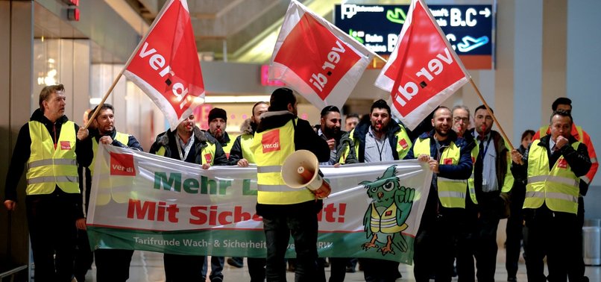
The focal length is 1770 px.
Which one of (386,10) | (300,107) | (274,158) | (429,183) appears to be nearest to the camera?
(274,158)

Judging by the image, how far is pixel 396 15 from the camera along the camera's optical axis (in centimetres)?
3036

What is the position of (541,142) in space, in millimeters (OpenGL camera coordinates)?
(2323, -18, -17031)

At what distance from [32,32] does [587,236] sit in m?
10.2

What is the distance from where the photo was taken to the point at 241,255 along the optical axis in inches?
663

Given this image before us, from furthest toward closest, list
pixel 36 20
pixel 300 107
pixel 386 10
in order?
pixel 300 107 > pixel 386 10 > pixel 36 20

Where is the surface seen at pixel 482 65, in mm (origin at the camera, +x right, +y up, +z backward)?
(3185, 1328, -31031)

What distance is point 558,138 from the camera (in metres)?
16.4

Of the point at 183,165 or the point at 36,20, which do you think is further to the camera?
the point at 36,20

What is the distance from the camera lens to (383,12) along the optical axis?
99.6 feet

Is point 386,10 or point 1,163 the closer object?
point 1,163

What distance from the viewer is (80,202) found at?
54.7 ft

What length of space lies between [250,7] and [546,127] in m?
25.4

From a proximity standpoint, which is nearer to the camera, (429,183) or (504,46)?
(429,183)

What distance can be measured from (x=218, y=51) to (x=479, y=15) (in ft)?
54.4

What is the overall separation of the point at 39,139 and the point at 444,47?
3959 mm

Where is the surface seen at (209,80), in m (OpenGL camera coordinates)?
(-2.28, 1.52, -44.16)

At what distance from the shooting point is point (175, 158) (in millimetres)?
17234

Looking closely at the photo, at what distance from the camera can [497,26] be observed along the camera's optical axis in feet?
101

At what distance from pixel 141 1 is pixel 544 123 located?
10191mm

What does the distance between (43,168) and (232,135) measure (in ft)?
105

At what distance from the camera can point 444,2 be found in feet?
130

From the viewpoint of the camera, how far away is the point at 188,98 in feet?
54.3
